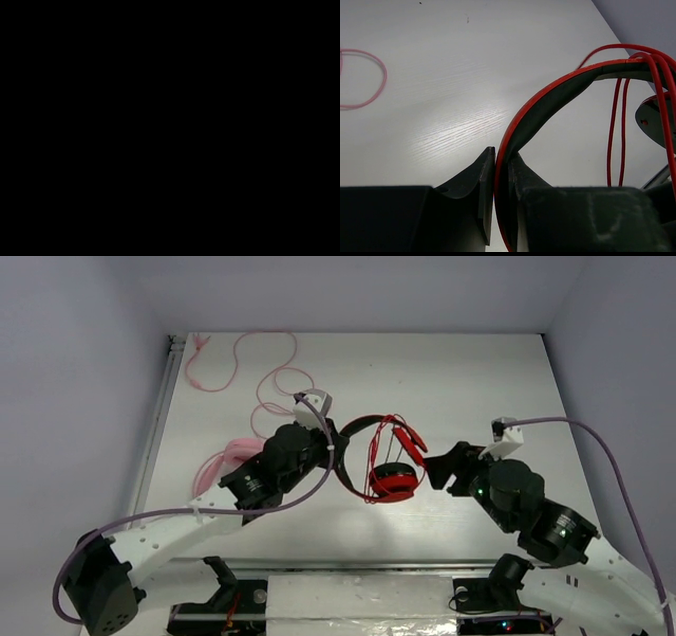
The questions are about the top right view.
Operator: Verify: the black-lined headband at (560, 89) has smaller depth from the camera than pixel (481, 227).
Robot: no
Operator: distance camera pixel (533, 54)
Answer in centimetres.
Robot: Depth: 48.6 centimetres.
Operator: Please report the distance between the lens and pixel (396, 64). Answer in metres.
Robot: I'd say 0.360 metres.
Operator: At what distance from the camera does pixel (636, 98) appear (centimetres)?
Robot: 56.4 centimetres, roughly.
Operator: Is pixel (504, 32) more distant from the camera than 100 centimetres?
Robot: no
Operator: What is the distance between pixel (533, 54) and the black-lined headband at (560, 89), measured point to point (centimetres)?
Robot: 39.9 centimetres
